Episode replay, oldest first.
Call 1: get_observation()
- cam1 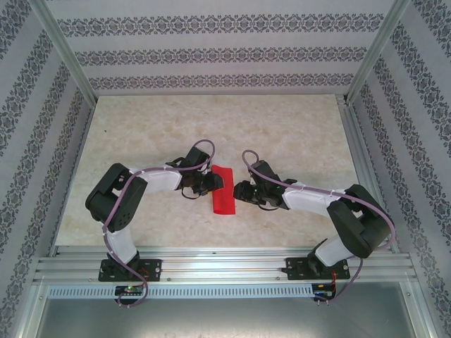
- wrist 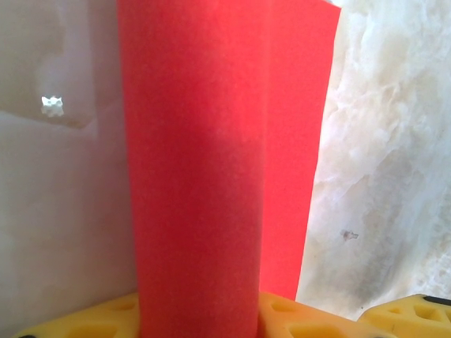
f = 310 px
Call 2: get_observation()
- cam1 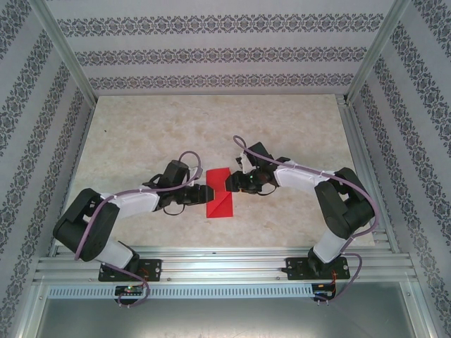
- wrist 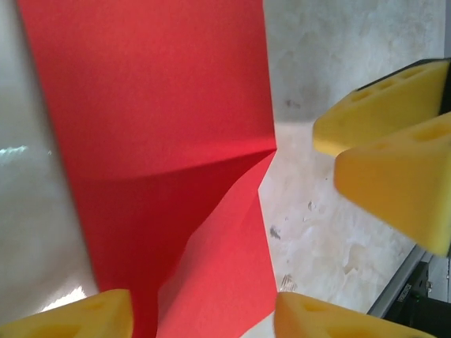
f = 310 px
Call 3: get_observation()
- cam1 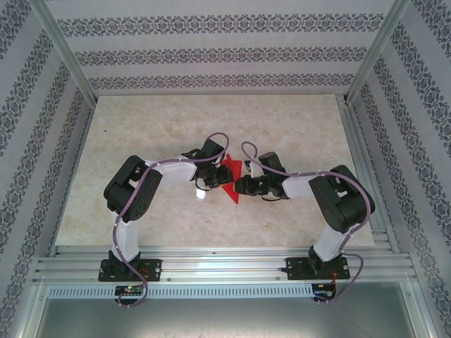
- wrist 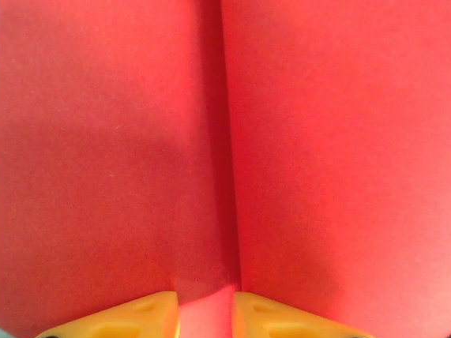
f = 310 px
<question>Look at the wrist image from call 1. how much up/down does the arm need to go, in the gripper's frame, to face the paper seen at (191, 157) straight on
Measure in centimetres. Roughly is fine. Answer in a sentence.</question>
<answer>From the hand camera's perspective, the paper seen at (191, 157) is offset from the gripper centerline by 5 centimetres up.</answer>
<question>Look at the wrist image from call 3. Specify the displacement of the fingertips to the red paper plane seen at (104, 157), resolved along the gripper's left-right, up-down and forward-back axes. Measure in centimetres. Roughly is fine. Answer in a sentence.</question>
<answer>In the end effector's own frame, reaching the red paper plane seen at (104, 157) takes a move of 2 centimetres left, 5 centimetres up and 1 centimetre back.</answer>
